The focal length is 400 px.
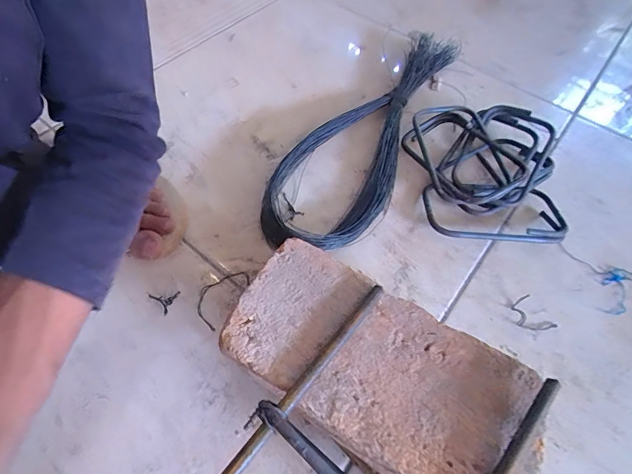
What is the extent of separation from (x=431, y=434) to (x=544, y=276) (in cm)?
25.6

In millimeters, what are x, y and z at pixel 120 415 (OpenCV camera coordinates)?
(-162, 148, 321)

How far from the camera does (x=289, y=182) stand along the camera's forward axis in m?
0.46

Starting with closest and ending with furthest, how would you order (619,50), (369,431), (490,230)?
1. (369,431)
2. (490,230)
3. (619,50)

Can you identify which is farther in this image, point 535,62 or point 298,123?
point 535,62

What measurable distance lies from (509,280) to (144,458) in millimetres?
372

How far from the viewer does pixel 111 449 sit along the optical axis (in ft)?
1.01

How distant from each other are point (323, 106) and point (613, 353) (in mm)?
409

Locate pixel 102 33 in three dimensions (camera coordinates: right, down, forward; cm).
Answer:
(-12.0, -11.5, 20.9)

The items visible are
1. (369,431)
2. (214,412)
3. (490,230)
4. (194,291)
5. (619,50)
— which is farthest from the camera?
(619,50)

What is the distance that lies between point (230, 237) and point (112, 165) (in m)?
0.19

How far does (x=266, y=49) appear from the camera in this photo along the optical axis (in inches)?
22.54

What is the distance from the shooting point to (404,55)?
564 mm

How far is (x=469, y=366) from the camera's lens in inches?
10.82

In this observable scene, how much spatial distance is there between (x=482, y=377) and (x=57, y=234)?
283 mm

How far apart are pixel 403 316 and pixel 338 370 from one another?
6.1 cm

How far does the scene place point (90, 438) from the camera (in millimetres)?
309

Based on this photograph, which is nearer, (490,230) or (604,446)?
(604,446)

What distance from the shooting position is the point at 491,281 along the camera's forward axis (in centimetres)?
42.2

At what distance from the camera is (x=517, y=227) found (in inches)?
17.83

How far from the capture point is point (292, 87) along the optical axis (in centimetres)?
54.0

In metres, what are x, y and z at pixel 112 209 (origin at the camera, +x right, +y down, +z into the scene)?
(-0.132, -0.018, 0.244)
